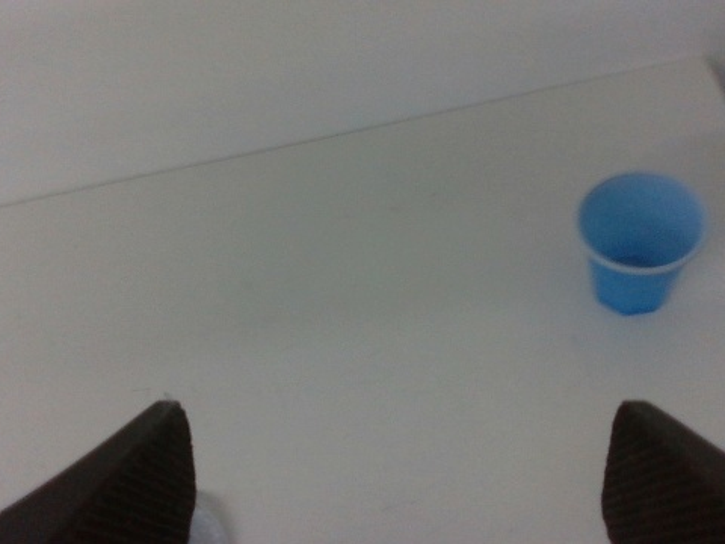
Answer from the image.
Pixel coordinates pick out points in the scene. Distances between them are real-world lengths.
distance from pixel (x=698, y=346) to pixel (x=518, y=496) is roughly 143 mm
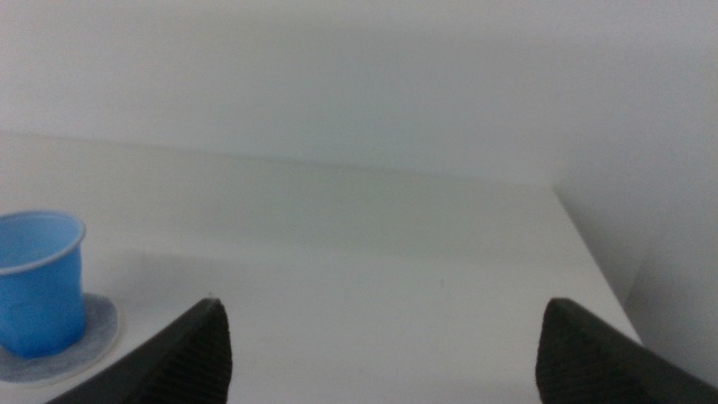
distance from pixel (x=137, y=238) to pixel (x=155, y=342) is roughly 410 mm
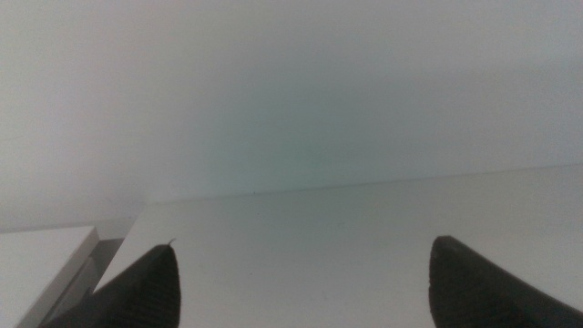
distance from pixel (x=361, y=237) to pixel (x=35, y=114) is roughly 494 mm
